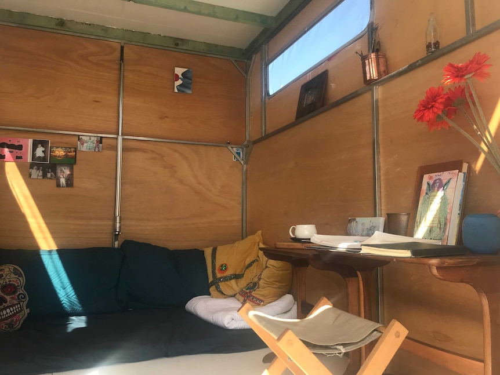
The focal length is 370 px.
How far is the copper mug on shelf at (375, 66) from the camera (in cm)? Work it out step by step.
Opposite edges: (372, 52), (372, 82)
Real span ≈ 15.1 cm
Span in the image = 82 - 52 = 30 px
Distance = focal length × real span / span in the image = 370 × 15.1 / 30 = 186.2 cm
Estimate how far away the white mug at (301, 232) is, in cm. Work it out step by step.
Opposite edges: (289, 232), (317, 231)
Real span ≈ 14.5 cm
Span in the image = √((317 - 289)² + (232 - 231)²) = 28 px
Distance = focal length × real span / span in the image = 370 × 14.5 / 28 = 191.6 cm
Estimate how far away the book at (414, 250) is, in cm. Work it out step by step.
Opposite edges: (361, 249), (467, 249)
Real span ≈ 32.6 cm
Span in the image = 467 - 361 = 106 px
Distance = focal length × real span / span in the image = 370 × 32.6 / 106 = 113.8 cm
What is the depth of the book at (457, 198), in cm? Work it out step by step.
Opposite edges: (464, 162), (451, 244)
Real span ≈ 30.8 cm
Span in the image = √((464 - 451)² + (244 - 162)²) = 83 px
Distance = focal length × real span / span in the image = 370 × 30.8 / 83 = 137.3 cm
